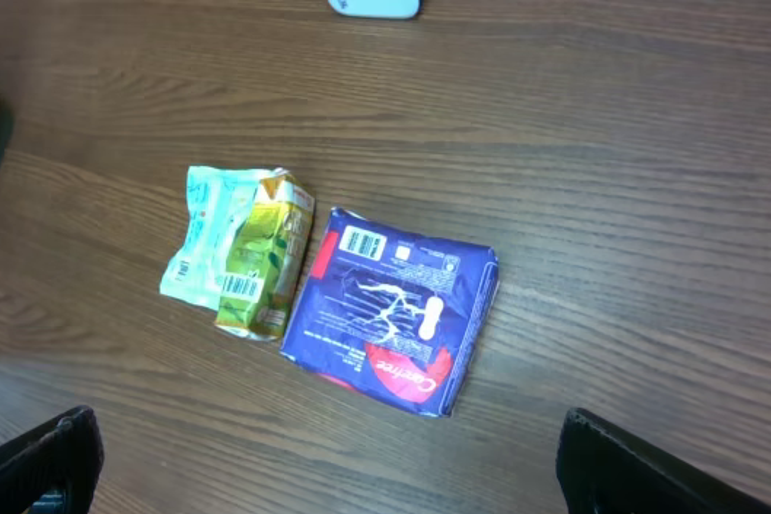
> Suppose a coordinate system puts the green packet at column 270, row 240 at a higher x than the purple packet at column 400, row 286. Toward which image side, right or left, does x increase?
left
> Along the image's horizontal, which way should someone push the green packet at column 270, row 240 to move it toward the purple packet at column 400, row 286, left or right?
right
